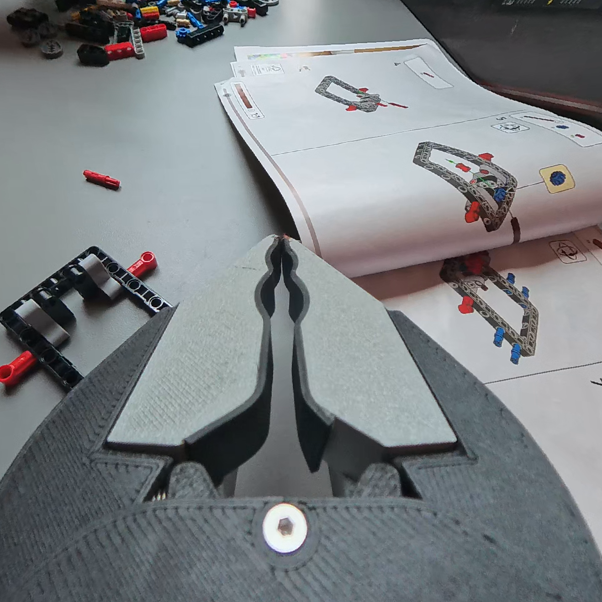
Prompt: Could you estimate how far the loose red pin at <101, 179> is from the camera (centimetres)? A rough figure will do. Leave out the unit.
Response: 22

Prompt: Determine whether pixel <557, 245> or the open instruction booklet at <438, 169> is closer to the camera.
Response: open instruction booklet at <438, 169>

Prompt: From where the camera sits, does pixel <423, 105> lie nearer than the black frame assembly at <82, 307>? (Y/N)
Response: N

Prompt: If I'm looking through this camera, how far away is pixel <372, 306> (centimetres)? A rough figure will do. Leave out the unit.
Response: 10

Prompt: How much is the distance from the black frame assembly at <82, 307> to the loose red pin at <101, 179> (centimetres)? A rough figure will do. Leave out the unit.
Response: 9

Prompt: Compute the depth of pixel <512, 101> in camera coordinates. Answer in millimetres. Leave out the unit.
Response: 267

